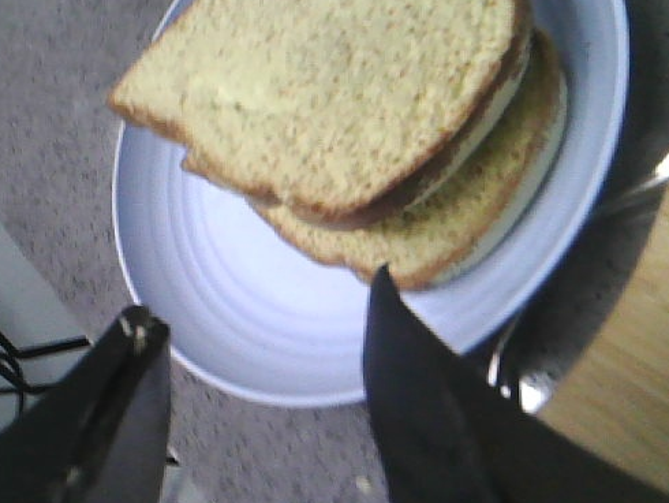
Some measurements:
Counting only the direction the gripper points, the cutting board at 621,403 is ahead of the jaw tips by 4.1 cm.
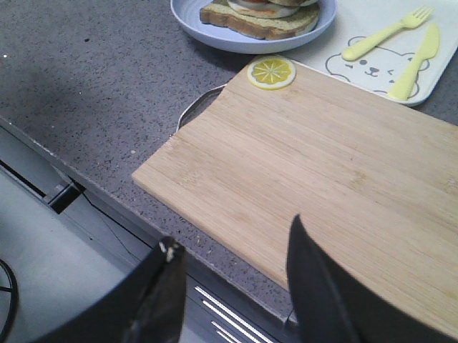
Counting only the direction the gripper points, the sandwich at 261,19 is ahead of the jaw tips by 38.9 cm.
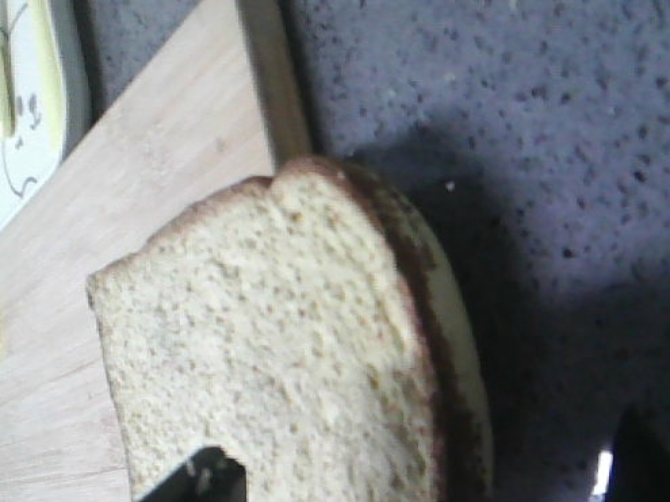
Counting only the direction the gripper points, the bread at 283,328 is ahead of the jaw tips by 5.0 cm.
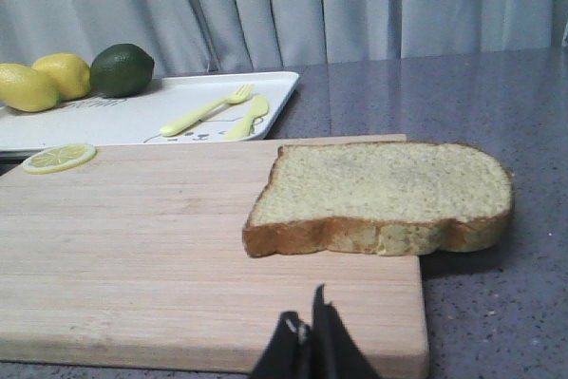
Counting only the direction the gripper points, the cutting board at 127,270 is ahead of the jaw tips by 12.6 cm.
